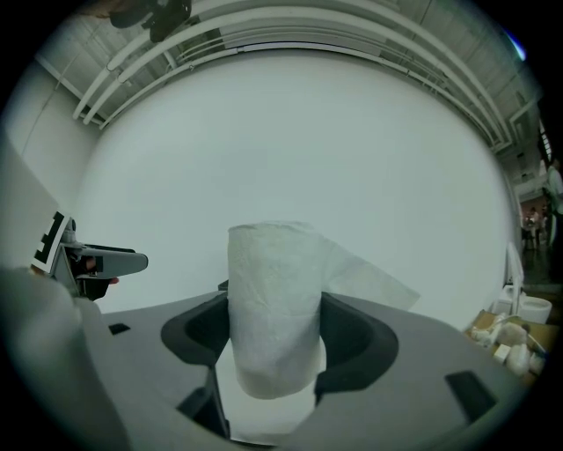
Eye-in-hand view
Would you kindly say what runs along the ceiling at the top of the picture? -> Curved-looking white pipes or rails
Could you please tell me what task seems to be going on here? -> Gripping a white paper roll
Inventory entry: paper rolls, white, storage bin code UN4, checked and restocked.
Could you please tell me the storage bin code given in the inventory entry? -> UN4
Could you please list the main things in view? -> A white paper roll, dark gripper jaws, a second gripper-like device at left, a white wall, overhead pipes and some clutter at right.
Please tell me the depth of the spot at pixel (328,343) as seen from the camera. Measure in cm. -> 8.1 cm
